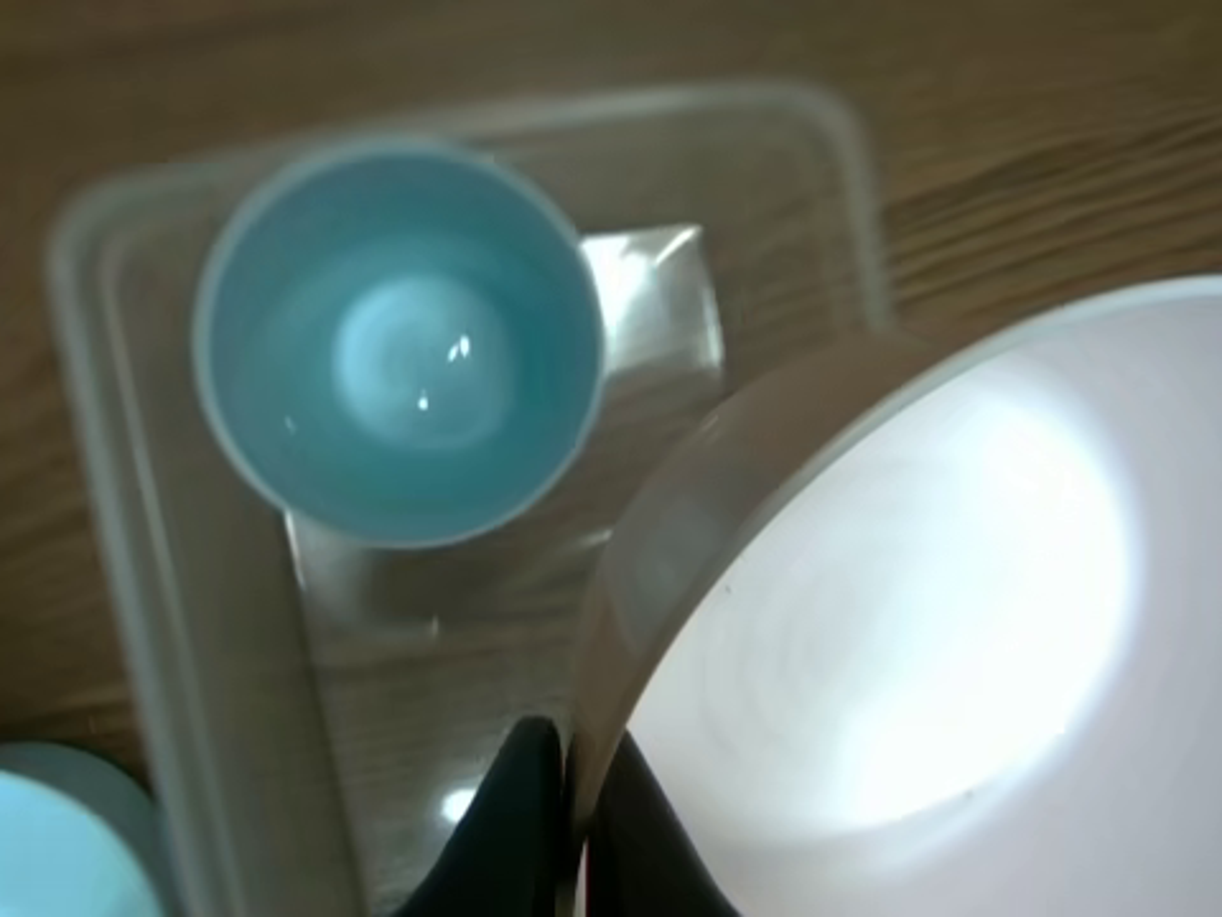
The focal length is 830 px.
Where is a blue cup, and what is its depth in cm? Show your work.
Pixel: (398, 334)
Edge pixels: (194, 345), (602, 345)
Apparent size = 602 - 194 = 408 px
True size: about 7.6 cm
Distance = focal length * true size / apparent size = 830 * 7.6 / 408 = 15.5 cm
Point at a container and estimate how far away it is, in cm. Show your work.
Pixel: (339, 663)
Edge pixels: (434, 112), (561, 720)
Apparent size = sqrt((561 - 434)^2 + (720 - 112)^2) = 621 px
True size: about 21.6 cm
Distance = focal length * true size / apparent size = 830 * 21.6 / 621 = 28.9 cm
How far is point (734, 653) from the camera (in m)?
0.118
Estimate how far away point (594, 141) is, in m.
0.285
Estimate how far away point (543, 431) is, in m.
0.167
